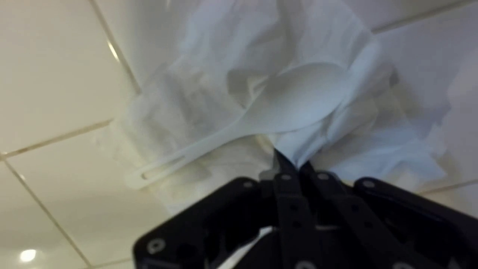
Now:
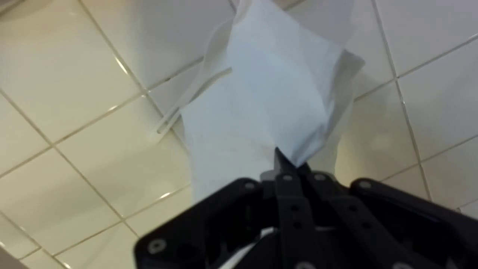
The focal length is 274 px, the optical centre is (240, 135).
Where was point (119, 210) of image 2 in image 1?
[86, 255]
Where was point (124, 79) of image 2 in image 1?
[119, 85]
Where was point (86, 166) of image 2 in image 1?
[48, 194]
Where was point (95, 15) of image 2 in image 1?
out of view
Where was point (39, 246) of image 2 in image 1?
out of view
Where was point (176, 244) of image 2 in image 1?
on the gripper
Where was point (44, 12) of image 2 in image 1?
out of view
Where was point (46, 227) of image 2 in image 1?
out of view
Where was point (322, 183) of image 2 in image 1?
on the gripper
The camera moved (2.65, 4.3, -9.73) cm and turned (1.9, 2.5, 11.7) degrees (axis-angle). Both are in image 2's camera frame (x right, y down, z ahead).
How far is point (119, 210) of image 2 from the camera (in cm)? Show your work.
Match in image 1: (86, 255)
Lens distortion: small
Corrected for the turn = (86, 255) rotated by (-1.9, -2.5, -11.7) degrees = (97, 300)
Parallax in y = 300 - 210 = 90 px
Pixels from centre = 300 - 135 = 165 px
Depth = (focal length · move down - pixels from centre · move ahead) / parallax = (274 · 4.3 - 165 · (-9.73)) / 90 = (1178.2 - (-1605.45)) / 90 = 2783.65 / 90 = 30.9 cm
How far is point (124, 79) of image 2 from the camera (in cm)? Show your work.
Match in image 1: (119, 85)
Lens distortion: small
Corrected for the turn = (119, 85) rotated by (-1.9, -2.5, -11.7) degrees = (98, 120)
Parallax in y = 120 - 79 = 41 px
Pixels from centre = 120 - 135 = -15 px
Depth = (focal length · move down - pixels from centre · move ahead) / parallax = (274 · 4.3 - (-15) · (-9.73)) / 41 = (1178.2 - 145.95) / 41 = 1032.25 / 41 = 25.2 cm
